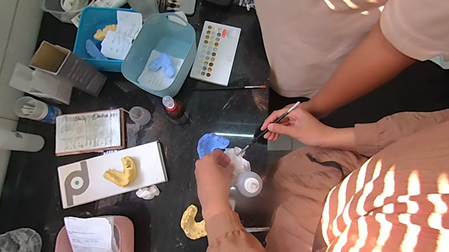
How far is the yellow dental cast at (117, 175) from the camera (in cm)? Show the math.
Opposite edges: (106, 180), (133, 158)
True size parallel to the image plane ≈ 7.0 cm
Apparent size = √((133 − 106)² + (180 − 158)²) = 35 px
Focal length ≈ 220 px
Depth = focal length × true size ÷ apparent size = 220 × 7.0 ÷ 35 = 44.0 cm
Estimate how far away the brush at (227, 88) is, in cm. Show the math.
Opposite edges: (193, 89), (266, 86)
True size parallel to the image plane ≈ 17.5 cm
Apparent size = √((266 − 193)² + (89 − 86)²) = 73 px
Depth = focal length × true size ÷ apparent size = 220 × 17.5 ÷ 73 = 52.7 cm
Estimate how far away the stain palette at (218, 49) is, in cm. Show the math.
Opposite edges: (222, 24), (207, 82)
True size parallel to the image plane ≈ 14.8 cm
Apparent size = √((222 − 207)² + (82 − 24)²) = 60 px
Depth = focal length × true size ÷ apparent size = 220 × 14.8 ÷ 60 = 54.3 cm
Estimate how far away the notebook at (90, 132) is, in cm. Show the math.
Opposite edges: (55, 136), (125, 128)
True size parallel to the image plane ≈ 16.1 cm
Apparent size = √((125 − 55)² + (136 − 128)²) = 70 px
Depth = focal length × true size ÷ apparent size = 220 × 16.1 ÷ 70 = 50.6 cm
